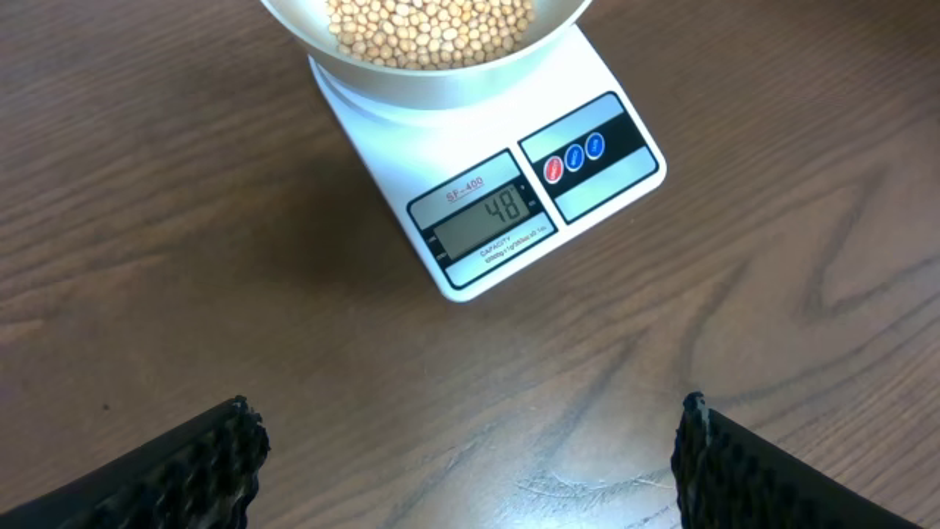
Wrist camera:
- If the gripper were to line up with the scale at (500, 206), would it shift left or right? Return JSON.
- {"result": "right"}
- Along the approach axis, how far is the scale at (500, 206) ahead of the jaws? Report lengths in m. Return JSON.
- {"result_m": 0.186}
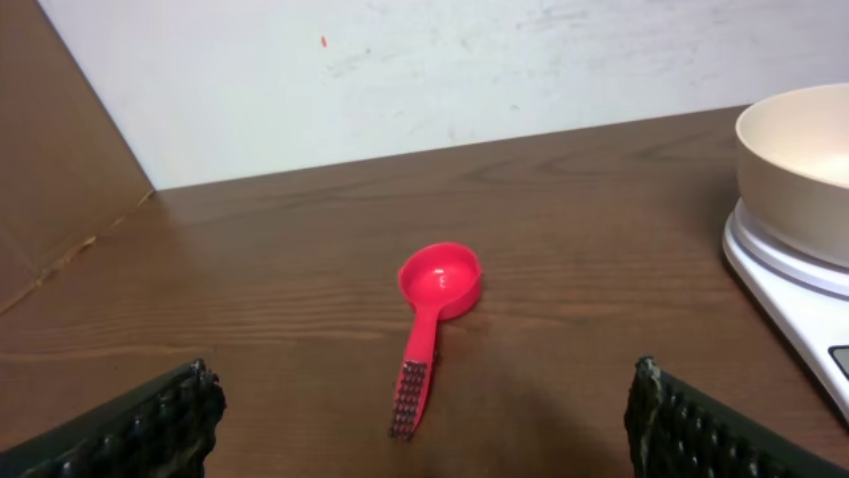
- If the gripper were to line up with the white scale at (789, 287), would it shift left or right? Return JSON.
- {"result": "right"}
- Along the approach axis, how far is the red scoop at (438, 287) ahead of the jaws? Report lengths in m. Return JSON.
- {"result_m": 0.229}
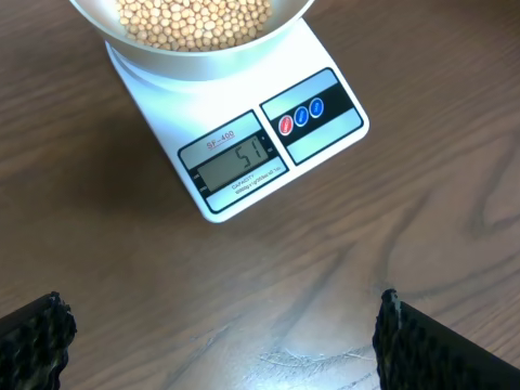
- If the gripper were to line up with the white scale at (250, 152), would it shift left or right? Return JSON.
- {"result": "right"}
- Along the approach axis, how far is the white scale at (250, 152) ahead of the jaws? Report lengths in m. Return JSON.
- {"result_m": 0.186}
